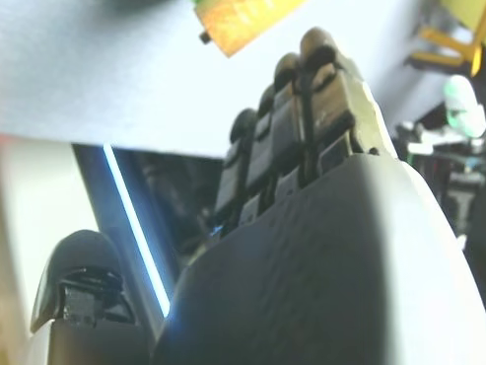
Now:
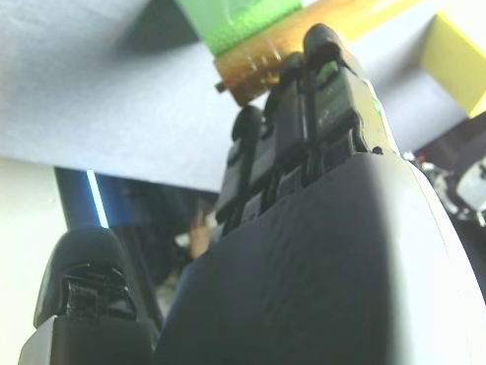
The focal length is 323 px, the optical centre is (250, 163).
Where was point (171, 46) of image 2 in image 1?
[155, 1]
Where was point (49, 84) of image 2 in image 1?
[34, 54]
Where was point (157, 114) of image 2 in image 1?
[153, 79]
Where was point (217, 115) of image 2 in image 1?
[218, 76]
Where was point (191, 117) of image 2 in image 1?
[191, 80]
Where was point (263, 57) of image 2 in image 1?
out of view
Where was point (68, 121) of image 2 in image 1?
[62, 93]
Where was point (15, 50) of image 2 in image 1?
out of view
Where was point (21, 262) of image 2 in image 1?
[50, 239]
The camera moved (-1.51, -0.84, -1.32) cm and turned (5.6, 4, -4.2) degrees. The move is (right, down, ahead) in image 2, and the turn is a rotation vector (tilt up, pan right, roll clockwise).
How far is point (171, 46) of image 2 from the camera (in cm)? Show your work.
Same point in image 1: (155, 1)
Lens distortion: small
Corrected for the turn = (155, 1) rotated by (-5.6, -4, 4.2) degrees = (146, 29)
Shift in x = 146 - 171 = -25 px
Pixels from centre = 146 - 250 = -104 px
Depth = (focal length * move right - pixels from centre * move ahead) / shift = (323 * (-1.51) - (-104) * (-1.32)) / (-25) = (-487.73 - 137.28) / (-25) = -625.01 / (-25) = 25.0 cm
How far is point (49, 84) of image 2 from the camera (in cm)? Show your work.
Same point in image 1: (34, 54)
Lens distortion: small
Corrected for the turn = (34, 54) rotated by (-5.6, -4, 4.2) degrees = (15, 67)
Shift in x = 15 - 49 = -34 px
Pixels from centre = 15 - 250 = -235 px
Depth = (focal length * move right - pixels from centre * move ahead) / shift = (323 * (-1.51) - (-235) * (-1.32)) / (-34) = (-487.73 - 310.2) / (-34) = -797.93 / (-34) = 23.5 cm
